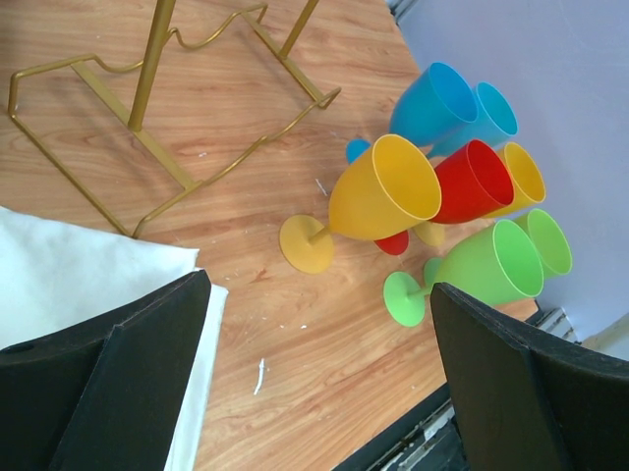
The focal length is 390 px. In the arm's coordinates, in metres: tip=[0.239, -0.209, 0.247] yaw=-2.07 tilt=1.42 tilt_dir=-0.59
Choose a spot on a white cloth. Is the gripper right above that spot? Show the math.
White cloth: at (66, 274)
Spot straight below the gripper: (172, 374)
Error right in the picture ≈ -0.099 m
Error up in the picture ≈ 0.060 m
Picture right, in the arm's axes = (cos(yaw), sin(yaw)) = (cos(-2.07), sin(-2.07)) = (-0.479, -0.878)
Picture up, in the arm's axes = (-sin(yaw), cos(yaw)) = (0.878, -0.479)
Move = error right · picture right + error up · picture up = -0.099 · (-0.479, -0.878) + 0.060 · (0.878, -0.479) = (0.100, 0.058) m
New position = tip + move = (0.239, -0.209) + (0.100, 0.058) = (0.339, -0.151) m
Length of the move = √(0.100² + 0.058²) = 0.116 m
Lined up (within 0.02 m)? 0.116 ≥ 0.02, so no
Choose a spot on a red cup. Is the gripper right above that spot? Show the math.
Red cup: at (475, 179)
Spot straight below the gripper: (172, 374)
Error right in the picture ≈ 0.224 m
Error up in the picture ≈ 0.196 m
Picture right, in the arm's axes = (cos(yaw), sin(yaw)) = (cos(-2.07), sin(-2.07)) = (-0.479, -0.878)
Picture up, in the arm's axes = (-sin(yaw), cos(yaw)) = (0.878, -0.479)
Move = error right · picture right + error up · picture up = 0.224 · (-0.479, -0.878) + 0.196 · (0.878, -0.479) = (0.065, -0.291) m
New position = tip + move = (0.239, -0.209) + (0.065, -0.291) = (0.304, -0.500) m
Length of the move = √(0.065² + (-0.291)²) = 0.298 m
Lined up (within 0.02 m)? 0.298 ≥ 0.02, so no
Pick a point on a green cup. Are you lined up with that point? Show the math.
Green cup: at (548, 239)
Spot straight below the gripper: (172, 374)
Error right in the picture ≈ 0.375 m
Error up in the picture ≈ 0.179 m
Picture right, in the arm's axes = (cos(yaw), sin(yaw)) = (cos(-2.07), sin(-2.07)) = (-0.479, -0.878)
Picture up, in the arm's axes = (-sin(yaw), cos(yaw)) = (0.878, -0.479)
Move = error right · picture right + error up · picture up = 0.375 · (-0.479, -0.878) + 0.179 · (0.878, -0.479) = (-0.022, -0.415) m
New position = tip + move = (0.239, -0.209) + (-0.022, -0.415) = (0.217, -0.624) m
Length of the move = √((-0.022)² + (-0.415)²) = 0.416 m
Lined up (within 0.02 m)? 0.416 ≥ 0.02, so no
